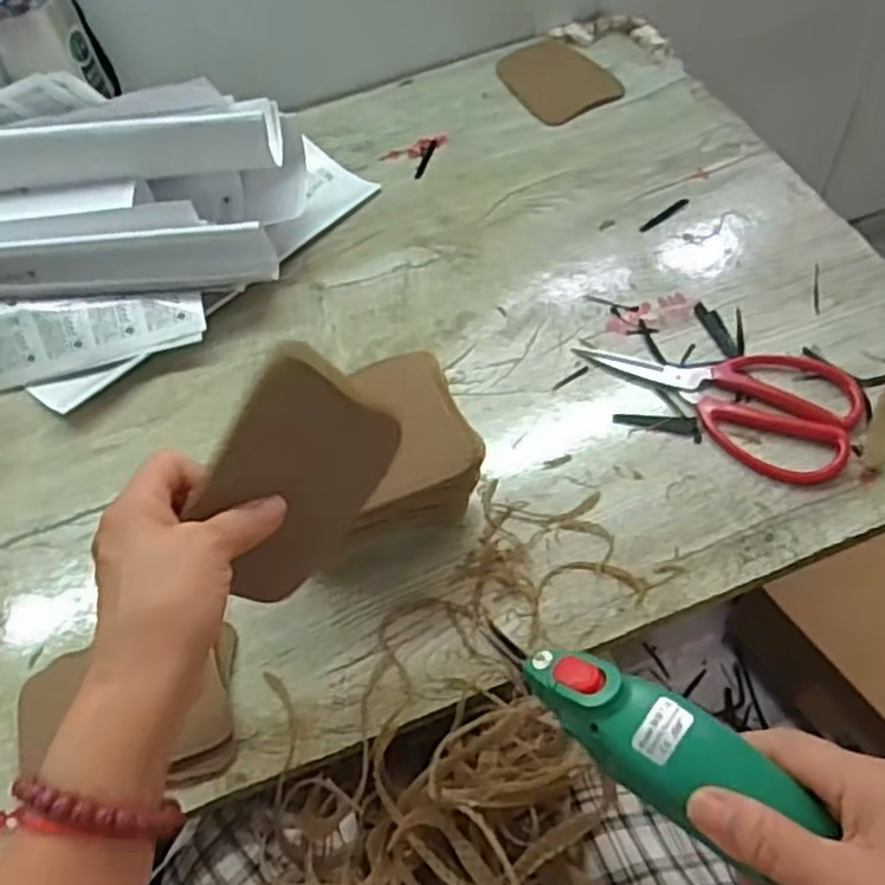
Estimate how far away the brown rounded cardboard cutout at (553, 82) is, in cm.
77.1
